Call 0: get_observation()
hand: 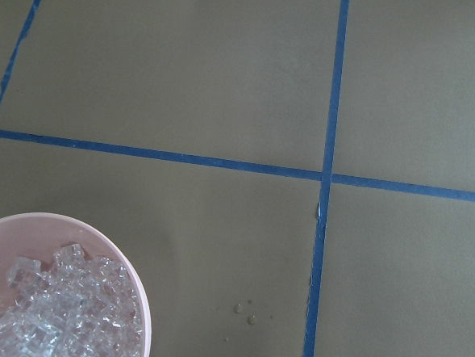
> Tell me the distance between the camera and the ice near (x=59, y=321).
33.6cm.
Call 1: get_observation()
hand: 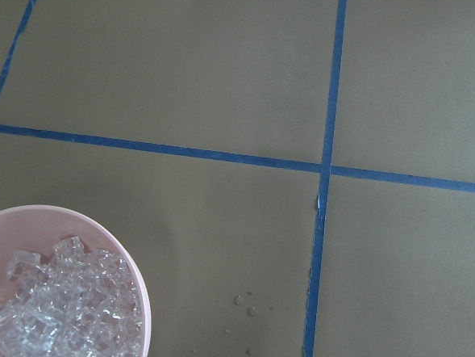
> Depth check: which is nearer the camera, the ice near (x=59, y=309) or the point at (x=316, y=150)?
The ice near (x=59, y=309).
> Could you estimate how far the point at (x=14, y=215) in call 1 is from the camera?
32.2cm.
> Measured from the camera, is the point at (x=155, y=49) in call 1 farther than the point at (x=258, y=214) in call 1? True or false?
True.
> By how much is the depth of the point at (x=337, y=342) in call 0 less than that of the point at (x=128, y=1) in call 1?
12.7cm.
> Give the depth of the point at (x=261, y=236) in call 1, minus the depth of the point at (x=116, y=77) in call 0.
-6.8cm.
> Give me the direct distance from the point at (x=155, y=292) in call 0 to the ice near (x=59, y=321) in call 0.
8.9cm.
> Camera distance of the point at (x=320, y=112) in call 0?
42.6cm.
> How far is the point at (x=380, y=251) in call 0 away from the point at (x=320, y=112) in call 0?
16.6cm.
